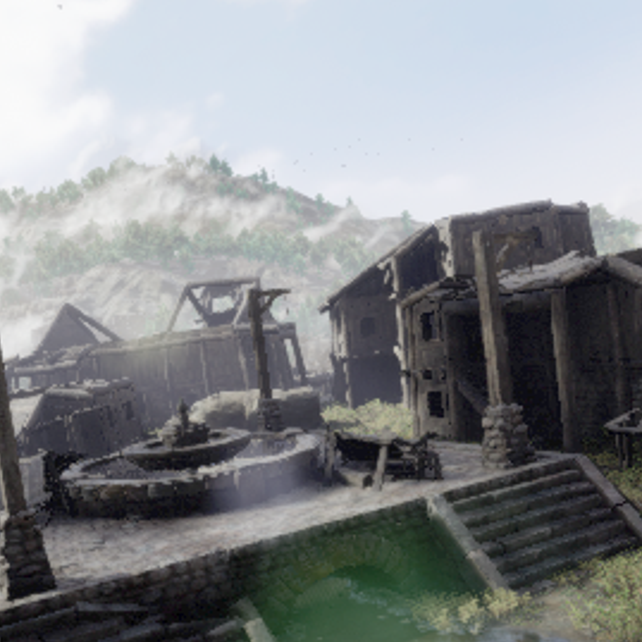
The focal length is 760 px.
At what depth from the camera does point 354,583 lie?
46.9 ft

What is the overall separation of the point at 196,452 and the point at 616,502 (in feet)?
27.4

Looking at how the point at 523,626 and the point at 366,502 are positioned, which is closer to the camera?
the point at 523,626

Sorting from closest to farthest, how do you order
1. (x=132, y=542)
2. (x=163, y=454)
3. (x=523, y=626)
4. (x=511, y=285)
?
(x=523, y=626) < (x=132, y=542) < (x=163, y=454) < (x=511, y=285)

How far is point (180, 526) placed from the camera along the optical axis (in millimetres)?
13935

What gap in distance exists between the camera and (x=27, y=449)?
3052 centimetres

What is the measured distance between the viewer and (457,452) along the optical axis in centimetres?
1842

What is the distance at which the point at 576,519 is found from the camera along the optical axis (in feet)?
48.7

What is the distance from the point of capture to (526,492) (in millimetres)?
15005

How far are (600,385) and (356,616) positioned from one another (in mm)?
15001

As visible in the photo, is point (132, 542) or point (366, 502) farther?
point (366, 502)

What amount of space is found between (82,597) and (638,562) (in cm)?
882

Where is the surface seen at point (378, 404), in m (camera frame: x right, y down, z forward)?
(2.77, 4.76, 41.74)

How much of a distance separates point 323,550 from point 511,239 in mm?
7765

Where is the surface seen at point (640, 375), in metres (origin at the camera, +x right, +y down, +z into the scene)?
(9.07, 1.82, 24.05)

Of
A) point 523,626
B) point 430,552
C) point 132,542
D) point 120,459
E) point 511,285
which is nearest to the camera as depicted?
point 523,626

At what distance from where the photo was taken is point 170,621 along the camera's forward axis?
11.1 m

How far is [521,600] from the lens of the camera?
41.1 ft

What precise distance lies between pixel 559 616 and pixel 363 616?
299cm

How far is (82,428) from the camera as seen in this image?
1295 inches

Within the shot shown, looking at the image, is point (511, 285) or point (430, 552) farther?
point (511, 285)

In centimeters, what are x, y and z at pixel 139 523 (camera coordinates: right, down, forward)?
(-364, 408, 1445)

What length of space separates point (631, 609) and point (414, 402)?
17.1 m
